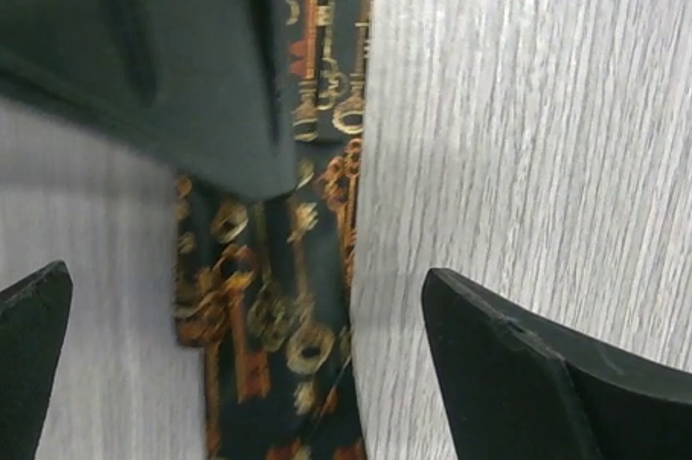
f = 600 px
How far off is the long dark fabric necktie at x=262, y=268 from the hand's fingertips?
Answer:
1.5 cm
